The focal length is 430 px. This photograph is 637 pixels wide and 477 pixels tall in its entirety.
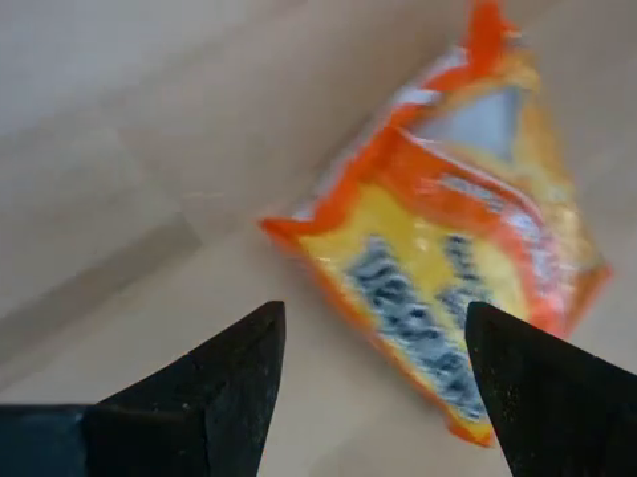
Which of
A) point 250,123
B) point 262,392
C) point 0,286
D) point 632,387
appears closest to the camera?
point 632,387

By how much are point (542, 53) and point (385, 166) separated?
0.130 metres

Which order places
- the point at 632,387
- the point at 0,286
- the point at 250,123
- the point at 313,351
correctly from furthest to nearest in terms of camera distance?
1. the point at 313,351
2. the point at 250,123
3. the point at 0,286
4. the point at 632,387

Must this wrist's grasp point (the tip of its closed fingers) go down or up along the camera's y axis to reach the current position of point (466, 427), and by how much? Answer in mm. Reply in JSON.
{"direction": "down", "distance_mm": 56}

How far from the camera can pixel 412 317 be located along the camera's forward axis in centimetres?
14.0

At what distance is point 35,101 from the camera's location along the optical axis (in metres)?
0.109

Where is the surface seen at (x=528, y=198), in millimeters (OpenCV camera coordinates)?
(73, -14, 147)

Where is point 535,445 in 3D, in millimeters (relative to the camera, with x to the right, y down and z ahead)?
(39, 37, 74)

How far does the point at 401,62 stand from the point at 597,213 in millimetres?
160

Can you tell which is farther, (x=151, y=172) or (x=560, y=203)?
(x=560, y=203)

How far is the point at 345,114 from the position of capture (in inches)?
6.04

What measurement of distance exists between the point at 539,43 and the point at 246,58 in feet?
0.486

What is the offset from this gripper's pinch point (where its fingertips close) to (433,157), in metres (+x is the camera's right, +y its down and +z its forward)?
(0.022, -0.046, 0.025)

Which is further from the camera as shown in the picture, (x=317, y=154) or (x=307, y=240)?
(x=317, y=154)

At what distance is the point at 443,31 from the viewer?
0.560ft

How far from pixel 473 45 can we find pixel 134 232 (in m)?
0.125

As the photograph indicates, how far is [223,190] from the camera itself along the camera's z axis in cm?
13.5

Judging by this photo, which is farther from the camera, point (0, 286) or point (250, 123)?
point (250, 123)

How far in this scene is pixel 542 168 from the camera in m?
0.149

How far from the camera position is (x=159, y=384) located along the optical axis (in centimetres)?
6.4

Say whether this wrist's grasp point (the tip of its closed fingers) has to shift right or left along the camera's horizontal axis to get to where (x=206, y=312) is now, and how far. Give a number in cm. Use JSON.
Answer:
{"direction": "left", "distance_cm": 4.9}

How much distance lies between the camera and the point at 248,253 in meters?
0.141

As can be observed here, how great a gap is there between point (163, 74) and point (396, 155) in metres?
0.071

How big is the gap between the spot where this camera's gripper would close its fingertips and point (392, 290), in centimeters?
2.9

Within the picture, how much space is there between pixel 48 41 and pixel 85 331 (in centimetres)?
7.6

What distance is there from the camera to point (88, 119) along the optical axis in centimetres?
11.5

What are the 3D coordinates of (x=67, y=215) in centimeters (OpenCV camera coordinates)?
(-6.6, -0.6, 11.5)
